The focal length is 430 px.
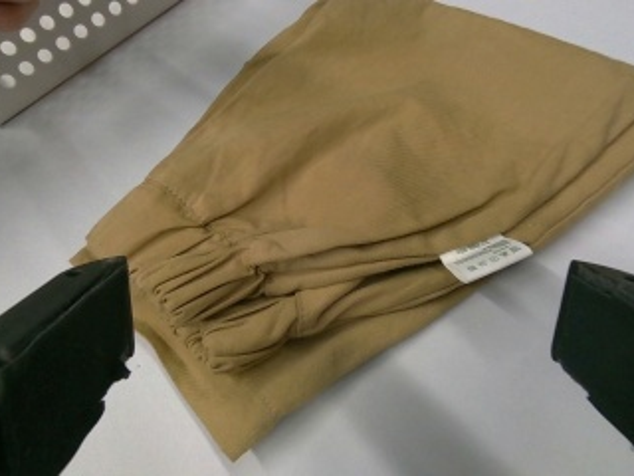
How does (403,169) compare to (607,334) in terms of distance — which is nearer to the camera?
(607,334)

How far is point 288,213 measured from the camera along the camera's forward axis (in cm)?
18.5

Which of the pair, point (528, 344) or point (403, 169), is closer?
point (528, 344)

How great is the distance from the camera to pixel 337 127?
193 millimetres

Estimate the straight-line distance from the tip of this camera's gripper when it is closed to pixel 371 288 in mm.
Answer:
50

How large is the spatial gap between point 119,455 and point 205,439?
0.116ft

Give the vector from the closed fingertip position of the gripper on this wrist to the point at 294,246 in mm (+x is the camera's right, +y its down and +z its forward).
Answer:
(-12, -3, 43)

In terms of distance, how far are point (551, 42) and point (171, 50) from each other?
0.777ft

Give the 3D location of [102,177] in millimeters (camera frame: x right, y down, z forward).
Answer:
(-126, -35, 246)

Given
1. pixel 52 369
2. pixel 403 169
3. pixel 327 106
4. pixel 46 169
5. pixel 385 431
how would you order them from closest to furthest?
1. pixel 52 369
2. pixel 385 431
3. pixel 403 169
4. pixel 327 106
5. pixel 46 169

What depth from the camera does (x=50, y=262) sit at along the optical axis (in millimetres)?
220

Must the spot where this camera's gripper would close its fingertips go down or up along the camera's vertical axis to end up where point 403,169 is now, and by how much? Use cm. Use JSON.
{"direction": "up", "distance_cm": 3.4}

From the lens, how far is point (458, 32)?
222mm

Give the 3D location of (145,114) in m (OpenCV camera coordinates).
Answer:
(-0.109, -0.079, 0.268)

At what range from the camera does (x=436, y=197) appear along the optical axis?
0.554 feet

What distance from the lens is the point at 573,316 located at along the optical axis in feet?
0.282

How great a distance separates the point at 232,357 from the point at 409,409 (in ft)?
0.209

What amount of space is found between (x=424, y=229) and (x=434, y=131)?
54mm

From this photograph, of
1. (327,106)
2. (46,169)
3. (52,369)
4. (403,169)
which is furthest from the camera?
(46,169)

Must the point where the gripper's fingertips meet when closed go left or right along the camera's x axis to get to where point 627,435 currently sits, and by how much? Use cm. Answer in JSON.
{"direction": "right", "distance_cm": 5.0}

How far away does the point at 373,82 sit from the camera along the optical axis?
0.721ft

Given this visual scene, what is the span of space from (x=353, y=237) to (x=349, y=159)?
4.5 centimetres

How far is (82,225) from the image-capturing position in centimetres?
22.9

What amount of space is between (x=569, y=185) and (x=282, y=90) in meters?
0.136

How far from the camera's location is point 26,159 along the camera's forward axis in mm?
270

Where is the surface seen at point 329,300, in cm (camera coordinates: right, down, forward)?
(0.4, 2.2, 15.4)

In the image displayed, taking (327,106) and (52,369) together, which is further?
(327,106)
